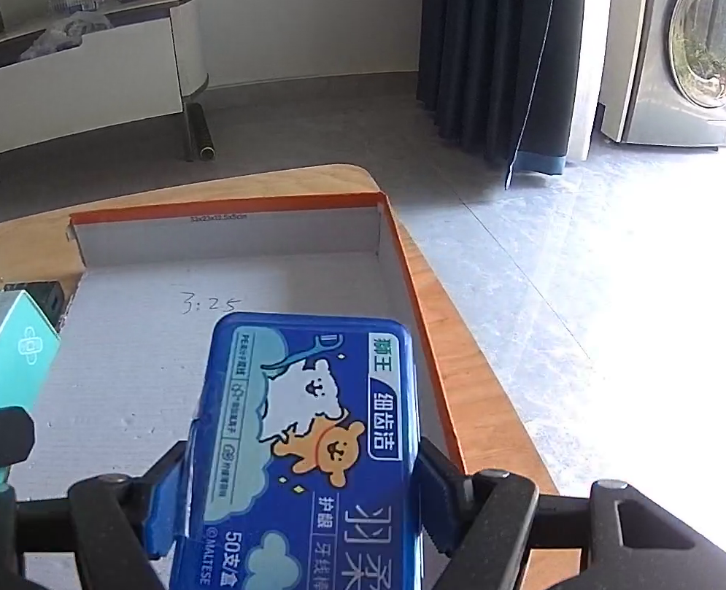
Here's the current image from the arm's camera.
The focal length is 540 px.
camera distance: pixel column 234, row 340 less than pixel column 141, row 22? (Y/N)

Y

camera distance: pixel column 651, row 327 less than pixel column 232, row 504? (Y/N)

N

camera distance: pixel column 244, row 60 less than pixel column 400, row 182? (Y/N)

N

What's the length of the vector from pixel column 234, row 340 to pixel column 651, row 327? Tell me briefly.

Roughly 0.953 m in a straight line.

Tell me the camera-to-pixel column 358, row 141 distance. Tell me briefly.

The camera is 1.377 m from pixel column 358, row 141.

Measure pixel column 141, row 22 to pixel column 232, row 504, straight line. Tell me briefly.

About 1.148 m apart.

